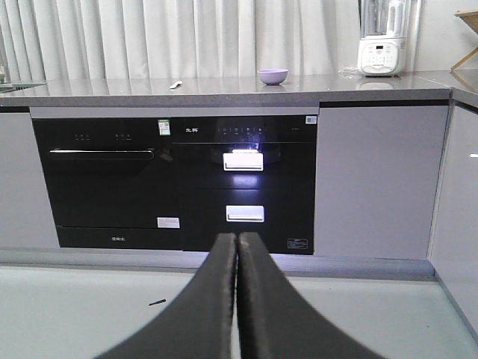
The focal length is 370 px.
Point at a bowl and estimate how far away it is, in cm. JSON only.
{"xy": [271, 76], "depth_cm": 153.5}
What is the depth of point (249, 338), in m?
0.08
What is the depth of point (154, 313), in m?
1.46
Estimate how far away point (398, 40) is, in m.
1.59
